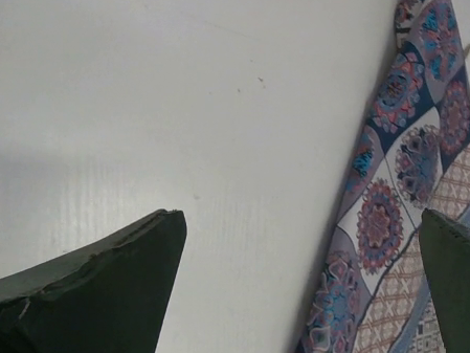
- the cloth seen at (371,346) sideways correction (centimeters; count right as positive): +8.6
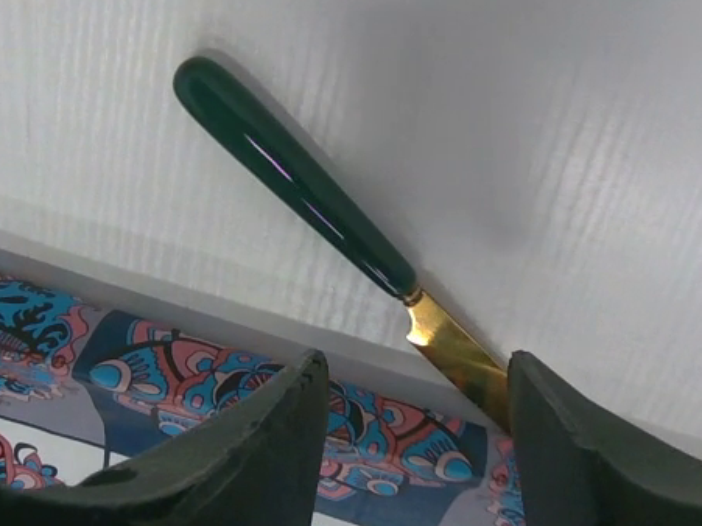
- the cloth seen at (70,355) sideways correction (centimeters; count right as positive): -9.7
